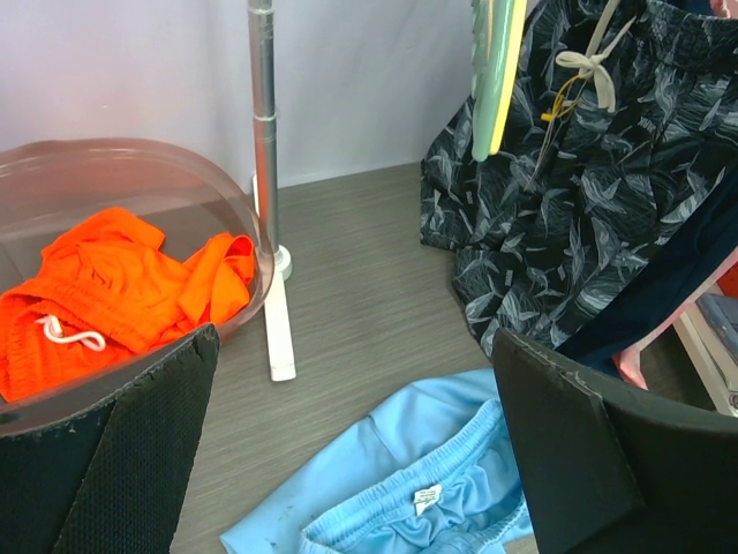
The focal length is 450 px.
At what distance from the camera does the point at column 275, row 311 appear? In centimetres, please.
59.7 cm
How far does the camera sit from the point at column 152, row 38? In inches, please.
21.3 in
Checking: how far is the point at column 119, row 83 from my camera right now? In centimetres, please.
56.4 cm
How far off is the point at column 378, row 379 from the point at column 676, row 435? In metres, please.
0.525 m
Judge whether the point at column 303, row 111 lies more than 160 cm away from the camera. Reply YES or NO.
NO
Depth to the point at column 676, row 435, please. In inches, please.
2.5 in
